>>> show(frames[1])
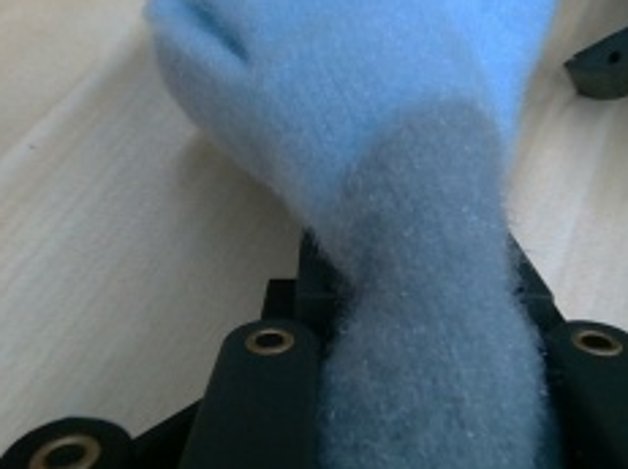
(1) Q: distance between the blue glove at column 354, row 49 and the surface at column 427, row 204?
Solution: roughly 0.027 meters
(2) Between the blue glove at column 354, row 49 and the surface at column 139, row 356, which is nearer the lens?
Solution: the blue glove at column 354, row 49
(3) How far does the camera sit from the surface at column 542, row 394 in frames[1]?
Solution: roughly 0.069 meters
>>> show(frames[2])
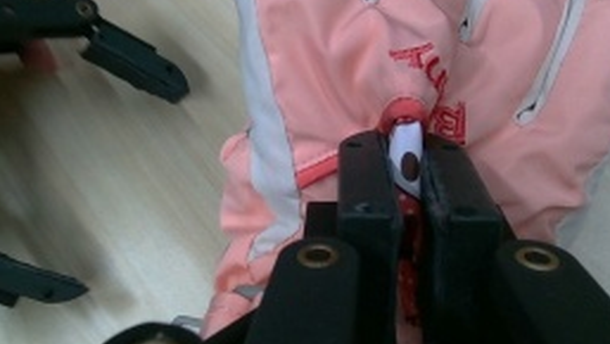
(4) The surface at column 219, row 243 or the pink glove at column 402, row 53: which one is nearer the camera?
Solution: the pink glove at column 402, row 53
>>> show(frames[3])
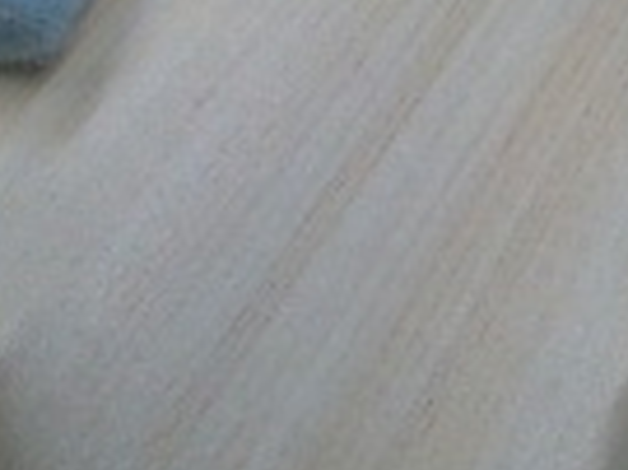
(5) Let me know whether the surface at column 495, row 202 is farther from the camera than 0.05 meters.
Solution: yes
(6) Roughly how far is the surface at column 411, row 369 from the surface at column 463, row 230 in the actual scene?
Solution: roughly 0.018 meters
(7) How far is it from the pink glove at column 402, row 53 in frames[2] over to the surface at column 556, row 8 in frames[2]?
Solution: roughly 0.046 meters
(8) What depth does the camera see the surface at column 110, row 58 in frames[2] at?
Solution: roughly 0.200 meters
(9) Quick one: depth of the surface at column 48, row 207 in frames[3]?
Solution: roughly 0.115 meters
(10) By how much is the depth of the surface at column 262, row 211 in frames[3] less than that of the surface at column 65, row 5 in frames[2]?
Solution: 0.075 meters
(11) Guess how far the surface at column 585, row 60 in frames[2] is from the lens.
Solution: roughly 0.106 meters
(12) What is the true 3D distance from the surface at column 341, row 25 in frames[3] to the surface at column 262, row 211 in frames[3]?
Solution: roughly 0.029 meters
